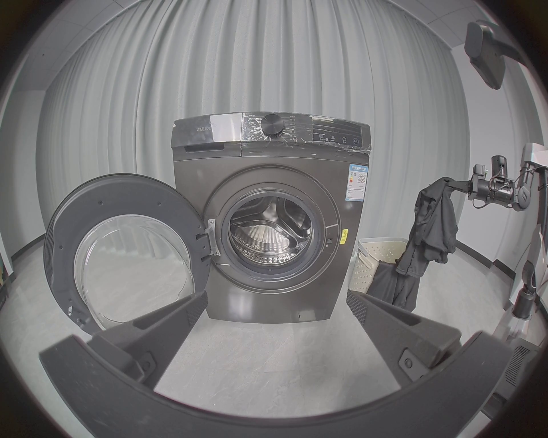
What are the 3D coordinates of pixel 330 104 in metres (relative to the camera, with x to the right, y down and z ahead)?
(0.376, -0.759, 0.796)

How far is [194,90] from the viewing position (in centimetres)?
69.1

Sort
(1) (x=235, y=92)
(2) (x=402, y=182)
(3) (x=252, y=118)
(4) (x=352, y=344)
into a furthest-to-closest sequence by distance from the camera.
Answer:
(2) (x=402, y=182) → (1) (x=235, y=92) → (4) (x=352, y=344) → (3) (x=252, y=118)

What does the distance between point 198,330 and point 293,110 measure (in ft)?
4.341

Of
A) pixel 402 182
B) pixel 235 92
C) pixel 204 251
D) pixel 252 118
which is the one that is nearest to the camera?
pixel 252 118

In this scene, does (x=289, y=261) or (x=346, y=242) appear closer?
(x=346, y=242)

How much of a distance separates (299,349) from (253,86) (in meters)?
1.421

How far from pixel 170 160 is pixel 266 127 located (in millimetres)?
850

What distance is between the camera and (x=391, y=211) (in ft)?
3.415

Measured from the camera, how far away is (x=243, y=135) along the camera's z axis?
0.354 metres

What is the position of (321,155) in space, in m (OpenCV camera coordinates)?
(0.132, -0.172, 0.379)

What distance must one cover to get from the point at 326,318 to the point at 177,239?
2.401 ft

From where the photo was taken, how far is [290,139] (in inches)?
14.11

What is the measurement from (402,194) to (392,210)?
0.541 ft

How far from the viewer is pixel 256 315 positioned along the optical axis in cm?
59.2

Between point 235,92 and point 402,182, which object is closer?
point 235,92

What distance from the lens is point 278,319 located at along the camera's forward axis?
60.2 centimetres

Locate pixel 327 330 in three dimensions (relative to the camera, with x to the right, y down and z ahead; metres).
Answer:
(0.256, 0.538, 0.578)

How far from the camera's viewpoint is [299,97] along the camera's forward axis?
30.09 inches

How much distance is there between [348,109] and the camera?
0.783m

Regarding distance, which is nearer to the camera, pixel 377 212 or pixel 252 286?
pixel 252 286

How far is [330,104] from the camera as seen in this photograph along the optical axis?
0.799 m

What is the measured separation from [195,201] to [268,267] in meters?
0.367
